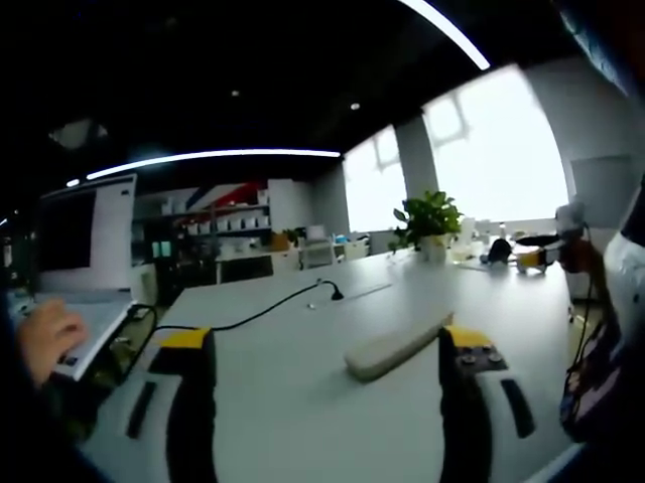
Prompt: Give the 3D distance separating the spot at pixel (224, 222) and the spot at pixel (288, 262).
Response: approx. 2.53 m

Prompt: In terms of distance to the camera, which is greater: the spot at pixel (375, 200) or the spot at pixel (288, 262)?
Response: the spot at pixel (375, 200)

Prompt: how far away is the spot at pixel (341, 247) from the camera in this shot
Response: approx. 3.37 m

